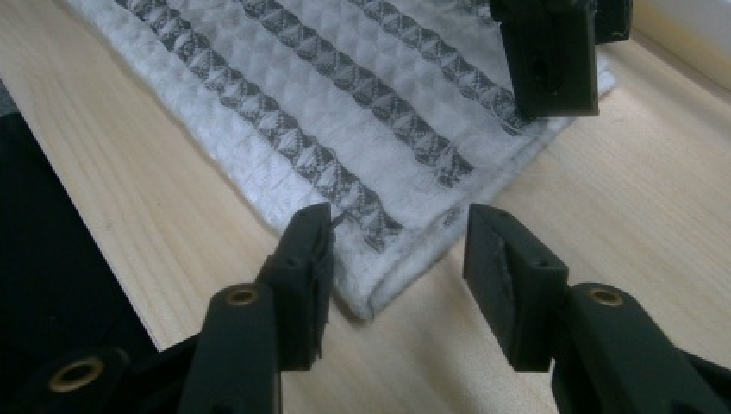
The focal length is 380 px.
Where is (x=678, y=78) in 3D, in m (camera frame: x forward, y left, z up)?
(0.152, -0.129, 0.053)

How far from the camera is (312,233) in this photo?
0.082 meters

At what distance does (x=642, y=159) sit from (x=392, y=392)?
0.121m

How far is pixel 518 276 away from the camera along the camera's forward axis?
0.070 m

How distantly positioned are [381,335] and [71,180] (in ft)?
0.372

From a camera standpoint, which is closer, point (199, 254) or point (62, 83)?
point (199, 254)

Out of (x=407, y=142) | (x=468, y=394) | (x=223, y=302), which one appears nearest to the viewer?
(x=223, y=302)

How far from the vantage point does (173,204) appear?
0.122m

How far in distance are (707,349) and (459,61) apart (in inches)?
4.93

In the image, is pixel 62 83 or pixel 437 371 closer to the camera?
pixel 437 371

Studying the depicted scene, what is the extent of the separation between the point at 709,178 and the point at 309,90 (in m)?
0.149

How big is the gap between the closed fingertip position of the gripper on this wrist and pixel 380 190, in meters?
0.018

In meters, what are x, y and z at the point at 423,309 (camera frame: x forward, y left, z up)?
(0.111, -0.017, -0.030)

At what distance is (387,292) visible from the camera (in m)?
0.112

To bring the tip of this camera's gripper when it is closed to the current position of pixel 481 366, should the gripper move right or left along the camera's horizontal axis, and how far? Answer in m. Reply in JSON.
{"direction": "right", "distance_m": 0.024}

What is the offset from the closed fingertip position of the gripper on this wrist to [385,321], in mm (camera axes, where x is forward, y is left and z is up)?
(-3, 3, -27)

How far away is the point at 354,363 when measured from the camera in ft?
0.341

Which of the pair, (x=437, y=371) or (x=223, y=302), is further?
(x=437, y=371)

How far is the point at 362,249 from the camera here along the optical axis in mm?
116

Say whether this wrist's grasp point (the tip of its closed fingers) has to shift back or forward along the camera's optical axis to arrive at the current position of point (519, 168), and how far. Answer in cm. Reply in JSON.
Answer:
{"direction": "forward", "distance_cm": 2.0}

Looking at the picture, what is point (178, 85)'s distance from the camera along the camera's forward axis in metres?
0.141

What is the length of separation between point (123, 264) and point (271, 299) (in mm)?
74

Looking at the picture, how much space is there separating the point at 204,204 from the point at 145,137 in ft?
0.117

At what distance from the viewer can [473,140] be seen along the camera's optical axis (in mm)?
136

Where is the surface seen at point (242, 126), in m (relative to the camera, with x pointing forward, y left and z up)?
(0.134, 0.044, 0.029)

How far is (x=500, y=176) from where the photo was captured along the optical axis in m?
0.130

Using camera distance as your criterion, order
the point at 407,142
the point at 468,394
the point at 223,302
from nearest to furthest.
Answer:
the point at 223,302, the point at 468,394, the point at 407,142
